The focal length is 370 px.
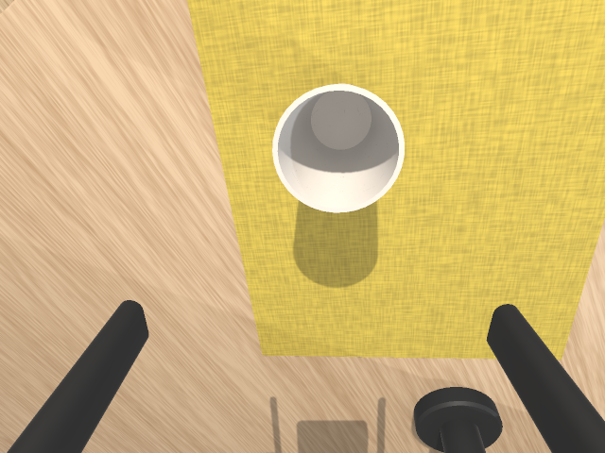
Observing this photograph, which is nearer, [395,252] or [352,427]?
[395,252]

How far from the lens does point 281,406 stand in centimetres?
45.1

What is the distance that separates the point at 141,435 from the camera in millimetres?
516

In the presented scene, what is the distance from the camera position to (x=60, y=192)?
342 millimetres

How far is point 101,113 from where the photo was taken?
30.2cm

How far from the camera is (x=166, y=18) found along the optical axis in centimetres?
26.4

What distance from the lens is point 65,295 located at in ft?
1.328

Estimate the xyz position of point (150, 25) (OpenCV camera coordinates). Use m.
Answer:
(-0.108, -0.143, 0.267)

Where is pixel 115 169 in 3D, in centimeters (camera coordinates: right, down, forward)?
(-16.2, -5.0, 32.5)

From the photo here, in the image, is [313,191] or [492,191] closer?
[313,191]

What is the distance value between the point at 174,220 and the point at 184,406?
0.269 metres

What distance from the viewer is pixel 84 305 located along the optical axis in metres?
0.408

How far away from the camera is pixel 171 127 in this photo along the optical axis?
0.301m

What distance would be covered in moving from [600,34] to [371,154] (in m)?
0.162

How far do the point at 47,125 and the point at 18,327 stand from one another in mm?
268

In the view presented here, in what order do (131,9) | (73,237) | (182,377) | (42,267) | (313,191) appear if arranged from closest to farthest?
(313,191) → (131,9) → (73,237) → (42,267) → (182,377)

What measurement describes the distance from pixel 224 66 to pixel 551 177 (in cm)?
26.0

